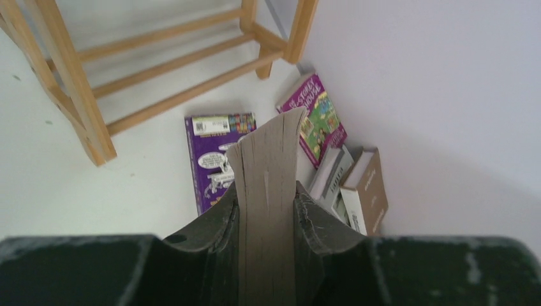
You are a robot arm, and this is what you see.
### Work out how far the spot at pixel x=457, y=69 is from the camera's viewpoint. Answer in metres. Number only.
0.478

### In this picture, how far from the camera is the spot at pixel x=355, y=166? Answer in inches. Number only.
26.6

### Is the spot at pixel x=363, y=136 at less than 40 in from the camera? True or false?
True

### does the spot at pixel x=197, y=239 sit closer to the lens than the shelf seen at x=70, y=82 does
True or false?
True

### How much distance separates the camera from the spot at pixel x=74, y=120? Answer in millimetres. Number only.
301

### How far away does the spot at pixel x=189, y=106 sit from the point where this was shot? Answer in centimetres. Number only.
47.4

